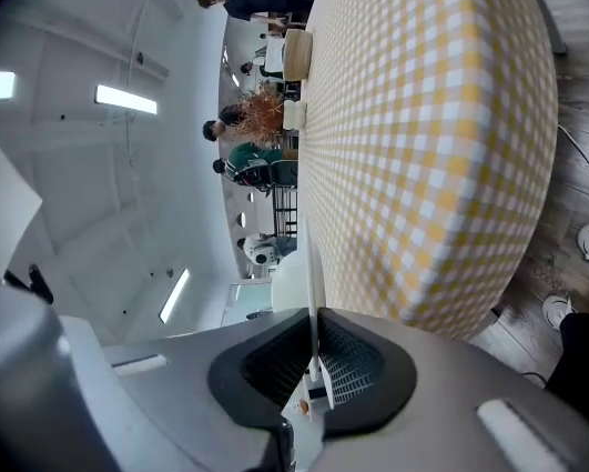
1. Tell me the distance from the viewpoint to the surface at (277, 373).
8 centimeters
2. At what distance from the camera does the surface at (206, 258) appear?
421 centimeters
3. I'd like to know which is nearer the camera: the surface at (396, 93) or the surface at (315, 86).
the surface at (396, 93)
